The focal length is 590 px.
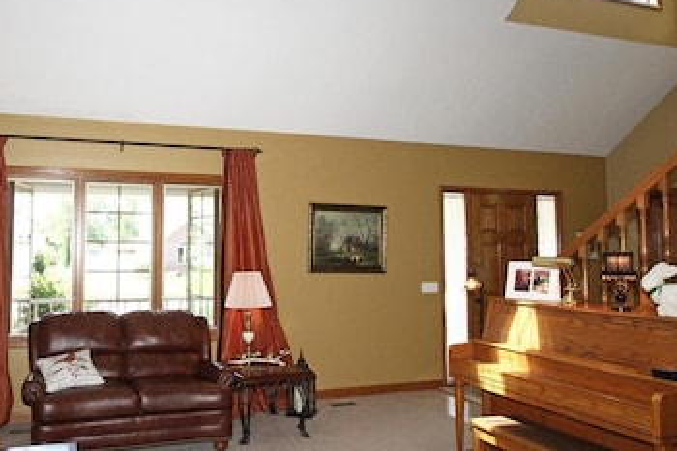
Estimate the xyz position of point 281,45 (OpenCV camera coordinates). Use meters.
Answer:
(-0.48, -1.47, 4.74)

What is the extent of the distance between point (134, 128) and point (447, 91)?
296cm

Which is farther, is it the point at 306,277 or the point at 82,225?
the point at 306,277

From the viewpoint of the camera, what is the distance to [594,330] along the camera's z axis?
11.6 ft

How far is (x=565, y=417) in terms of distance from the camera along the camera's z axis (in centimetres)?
364

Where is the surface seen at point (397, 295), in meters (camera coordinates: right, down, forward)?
(0.56, 0.71, 6.23)

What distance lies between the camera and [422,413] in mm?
5408

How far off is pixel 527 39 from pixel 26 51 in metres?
4.22

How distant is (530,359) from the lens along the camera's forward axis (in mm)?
3651

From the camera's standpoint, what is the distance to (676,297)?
10.7 ft

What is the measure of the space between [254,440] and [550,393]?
2.17 meters

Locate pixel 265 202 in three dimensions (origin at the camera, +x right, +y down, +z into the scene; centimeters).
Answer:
(-72, -22, 557)

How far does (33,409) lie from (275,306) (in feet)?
7.85

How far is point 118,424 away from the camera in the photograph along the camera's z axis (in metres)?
3.83

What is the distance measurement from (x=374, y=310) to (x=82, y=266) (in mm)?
2903

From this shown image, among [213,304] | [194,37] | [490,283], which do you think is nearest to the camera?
[194,37]

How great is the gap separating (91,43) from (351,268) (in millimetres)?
3235

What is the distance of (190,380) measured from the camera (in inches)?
172

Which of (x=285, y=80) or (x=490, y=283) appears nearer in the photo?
(x=285, y=80)

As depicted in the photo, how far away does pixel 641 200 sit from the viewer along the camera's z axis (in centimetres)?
388

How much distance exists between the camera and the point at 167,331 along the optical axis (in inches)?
181

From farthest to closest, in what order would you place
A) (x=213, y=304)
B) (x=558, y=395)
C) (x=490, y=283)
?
(x=490, y=283)
(x=213, y=304)
(x=558, y=395)

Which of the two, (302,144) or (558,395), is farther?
(302,144)
